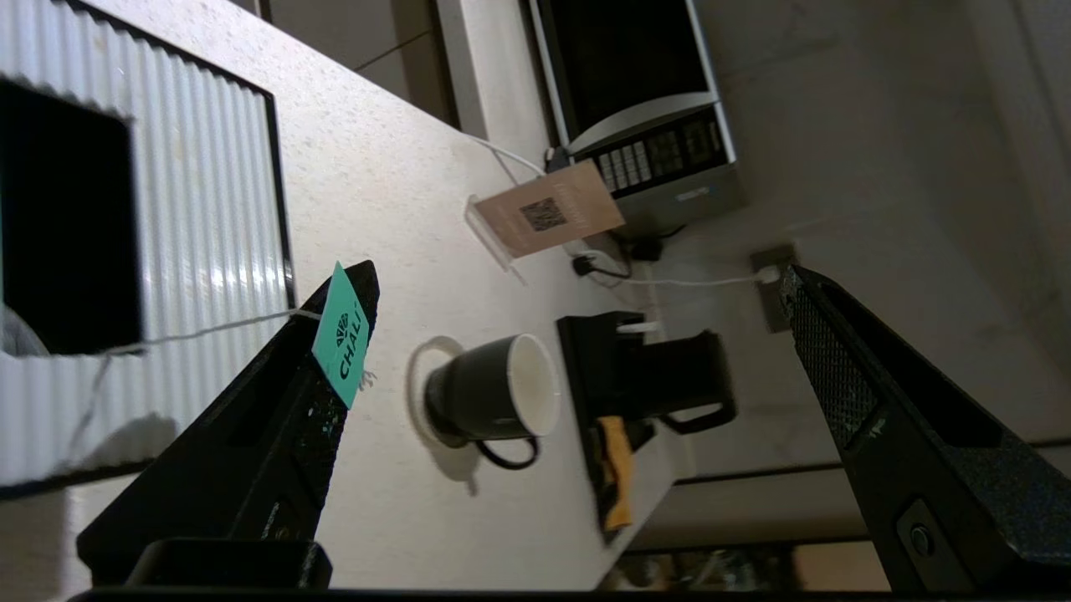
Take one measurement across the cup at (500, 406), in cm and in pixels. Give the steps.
Real size ≈ 12.1 cm
Opposite edges: (432, 427), (560, 389)
Size in pixels = √((560 − 432)² + (427 − 389)²) = 134 px
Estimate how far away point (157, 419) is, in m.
0.143
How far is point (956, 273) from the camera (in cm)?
99.0
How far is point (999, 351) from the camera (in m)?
0.965
